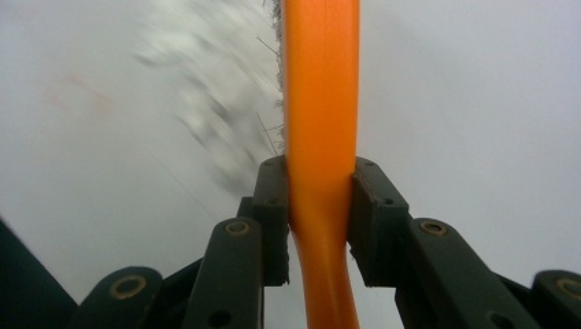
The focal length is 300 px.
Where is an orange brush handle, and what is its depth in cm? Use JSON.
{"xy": [319, 21], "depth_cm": 8.2}
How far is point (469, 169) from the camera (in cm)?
22.0
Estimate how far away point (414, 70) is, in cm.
23.4
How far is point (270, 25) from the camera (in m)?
0.240
